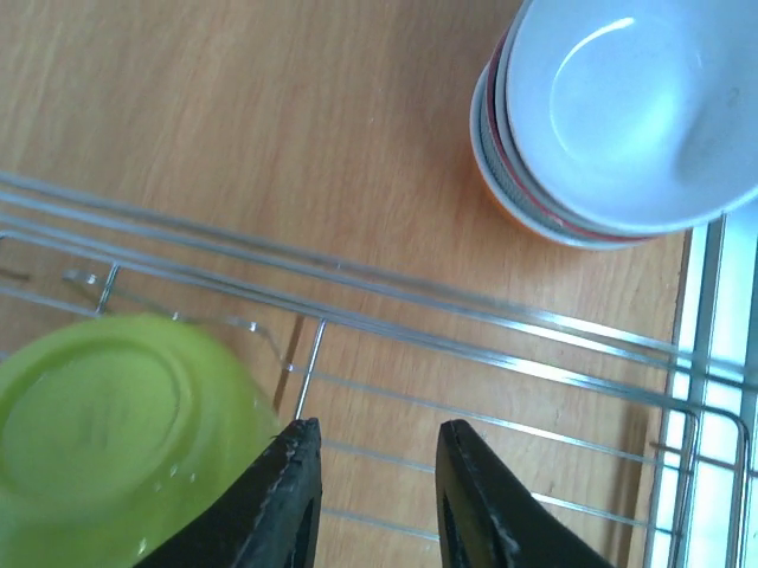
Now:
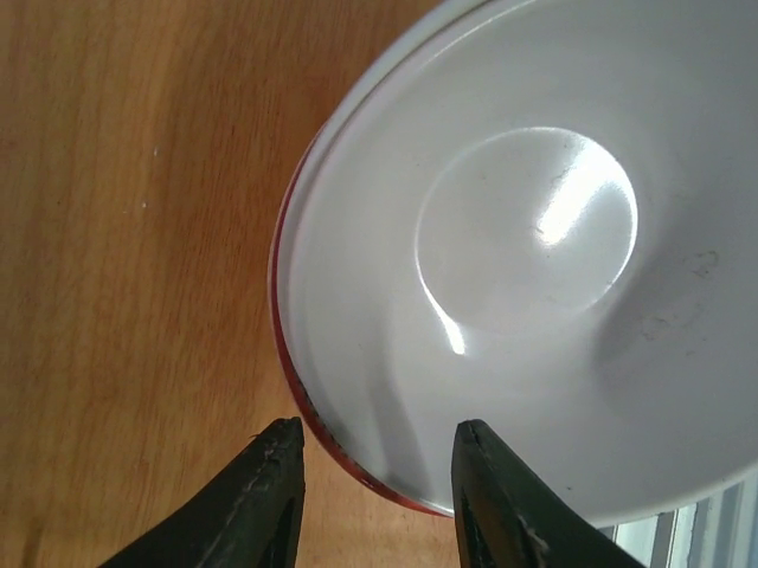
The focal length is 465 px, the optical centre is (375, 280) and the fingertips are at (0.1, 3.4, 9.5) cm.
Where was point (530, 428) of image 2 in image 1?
[632, 211]
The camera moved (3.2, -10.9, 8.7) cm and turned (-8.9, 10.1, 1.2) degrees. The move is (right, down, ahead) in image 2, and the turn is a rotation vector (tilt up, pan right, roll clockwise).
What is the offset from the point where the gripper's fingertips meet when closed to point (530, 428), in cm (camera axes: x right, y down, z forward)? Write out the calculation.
Same point in image 1: (632, 211)
Lens distortion: small
With the camera's turn undone = (632, 211) rotated by (8.9, -10.1, -1.2) degrees = (538, 139)
Disparity in y = 139 - 428 = -289 px
Pixels from centre = 139 - 280 = -141 px
Depth = (focal length × move down - pixels from centre × move ahead) / disparity = (465 × (-10.9) - (-141) × 8.7) / (-289) = (-5068.5 - (-1226.7)) / (-289) = -3841.8 / (-289) = 13.3 cm
Right of the camera = (x - centre x) × depth / focal length = (530 - 375) × 13.3 / 465 = 4.4 cm
Down from the camera = (y - centre y) × depth / focal length = (428 - 280) × 13.3 / 465 = 4.2 cm
Offset = (right, down, depth) - fingertips = (4.4, 4.2, 13.3) - (0.1, 3.4, 9.5) = (4.3, 0.8, 3.8) cm
Between the fingers? no
